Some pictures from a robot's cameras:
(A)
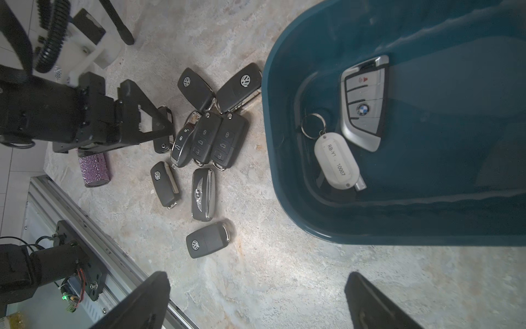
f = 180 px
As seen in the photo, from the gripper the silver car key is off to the right.
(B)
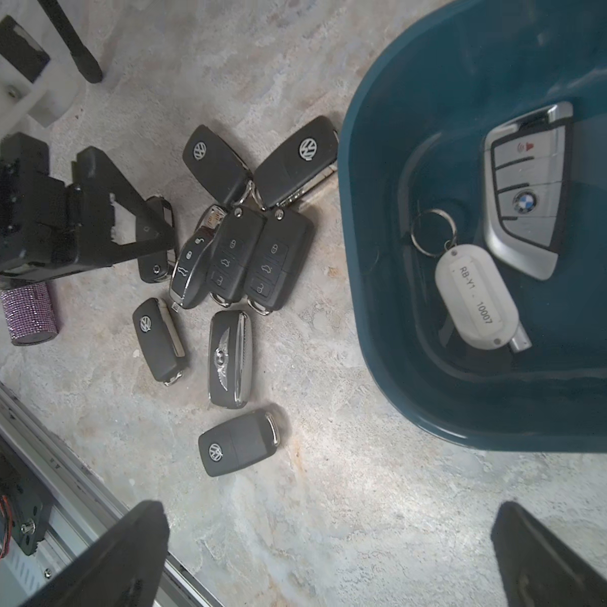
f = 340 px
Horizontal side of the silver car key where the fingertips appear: left
